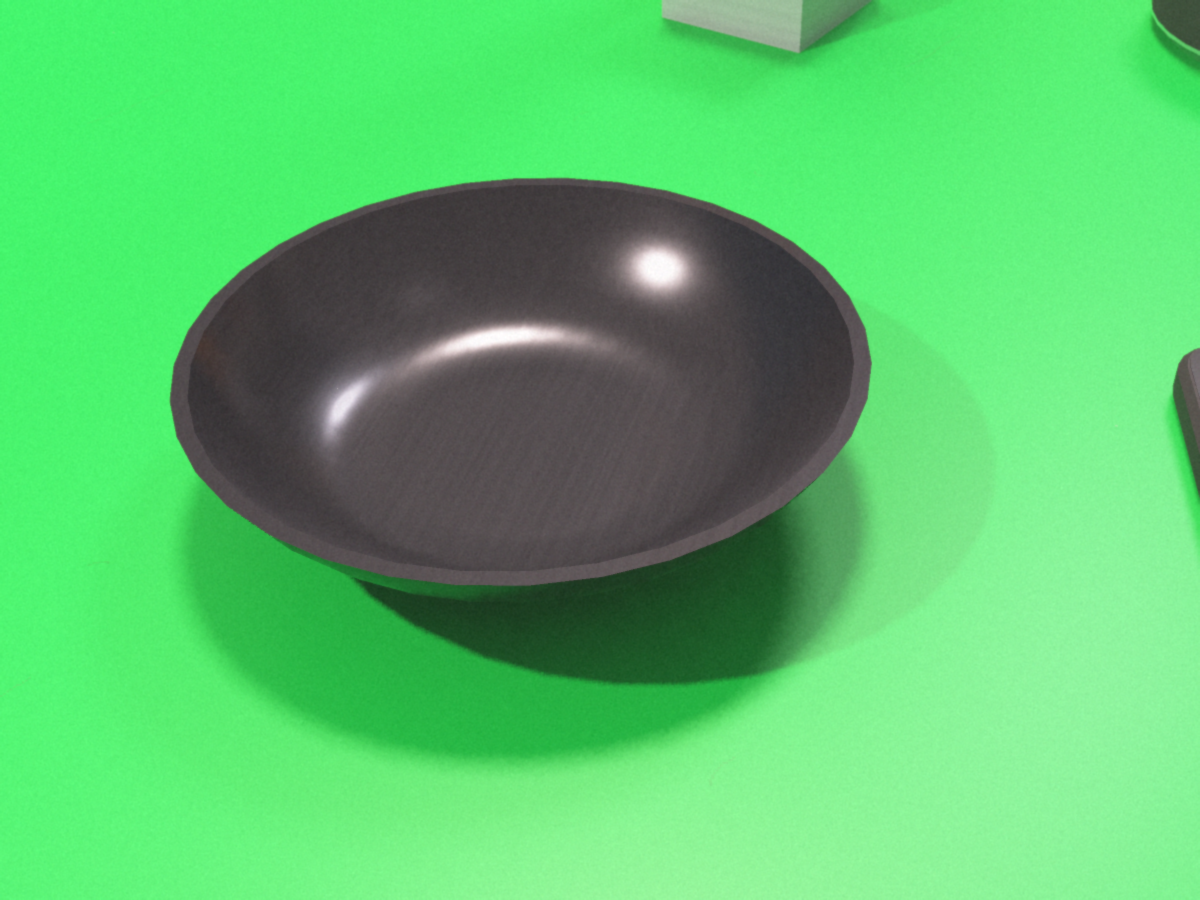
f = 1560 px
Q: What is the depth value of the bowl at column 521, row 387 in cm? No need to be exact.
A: 30cm
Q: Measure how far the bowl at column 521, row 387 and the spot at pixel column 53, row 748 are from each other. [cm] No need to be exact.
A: 11cm
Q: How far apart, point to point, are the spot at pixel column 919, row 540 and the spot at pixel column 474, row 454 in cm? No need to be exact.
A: 8cm
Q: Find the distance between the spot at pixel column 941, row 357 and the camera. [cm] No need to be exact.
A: 31cm
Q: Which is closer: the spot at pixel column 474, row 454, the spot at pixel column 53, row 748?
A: the spot at pixel column 53, row 748
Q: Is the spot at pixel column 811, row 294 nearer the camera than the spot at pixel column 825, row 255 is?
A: yes
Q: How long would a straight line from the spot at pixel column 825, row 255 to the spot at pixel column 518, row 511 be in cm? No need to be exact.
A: 11cm
